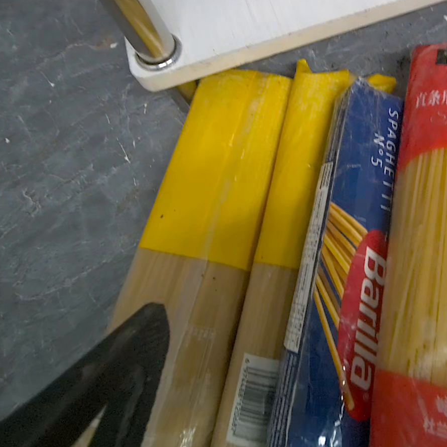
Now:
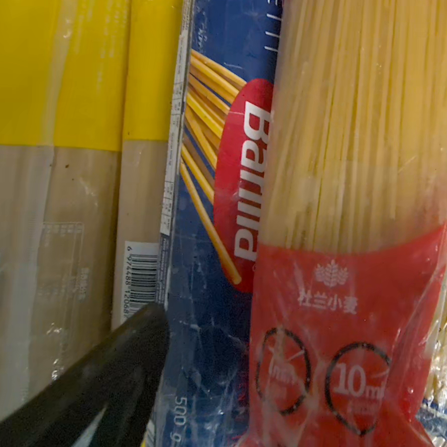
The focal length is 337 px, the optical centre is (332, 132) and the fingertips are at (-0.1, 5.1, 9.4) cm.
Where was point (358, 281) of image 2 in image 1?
out of view
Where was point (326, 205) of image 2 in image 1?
[441, 344]
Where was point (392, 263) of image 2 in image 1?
out of view
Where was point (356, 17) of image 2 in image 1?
out of view
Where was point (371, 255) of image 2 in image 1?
out of view
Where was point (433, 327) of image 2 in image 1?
out of view
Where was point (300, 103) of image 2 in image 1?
[417, 256]
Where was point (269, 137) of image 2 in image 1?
[386, 279]
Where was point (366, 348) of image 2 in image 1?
out of view
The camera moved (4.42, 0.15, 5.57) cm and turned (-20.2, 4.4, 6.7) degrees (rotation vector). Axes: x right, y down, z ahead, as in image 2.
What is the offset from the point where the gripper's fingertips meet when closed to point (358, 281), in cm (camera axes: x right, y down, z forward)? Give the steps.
Same point in image 1: out of view, so can't triangulate
Depth ≈ 10.7 cm
Right of the camera ≈ 0.8 cm
Down from the camera ≈ 4.4 cm
Offset = (right, down, depth) − fingertips = (0.8, 4.4, 10.7) − (-0.1, 5.1, 9.4) = (0.9, -0.7, 1.3) cm
Would the fingertips close on that exact spot? maybe
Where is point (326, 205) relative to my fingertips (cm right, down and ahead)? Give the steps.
Same point in image 1: (441, 344)
Lens distortion: small
Without the rotation = (441, 344) rotated by (20.2, -4.4, -6.7) degrees = (415, 191)
Disparity in x = 415 − 326 = 89 px
Pixels from centre = 415 − 332 = 83 px
Depth = (focal length × move right − pixels from centre × move ahead) ÷ disparity = (337 × 4.42 − 83 × 5.57) ÷ 89 = (1489.54 − 462.31) ÷ 89 = 1027.23 ÷ 89 = 11.5 cm
Right of the camera ≈ -0.2 cm
Down from the camera ≈ 2.3 cm
Offset = (right, down, depth) − fingertips = (-0.2, 2.3, 11.5) − (-0.1, 5.1, 9.4) = (-0.1, -2.8, 2.1) cm
Would the fingertips close on that exact spot? no
